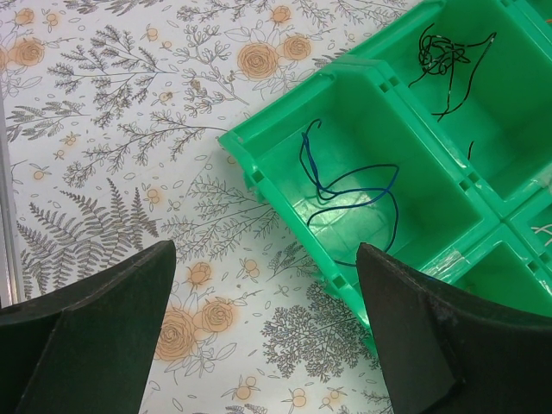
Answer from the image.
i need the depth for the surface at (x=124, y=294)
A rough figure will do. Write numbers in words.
Ten centimetres.
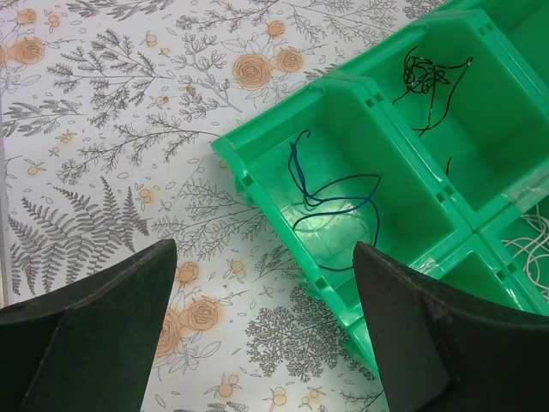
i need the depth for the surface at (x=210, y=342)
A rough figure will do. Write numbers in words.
Twenty-nine centimetres.
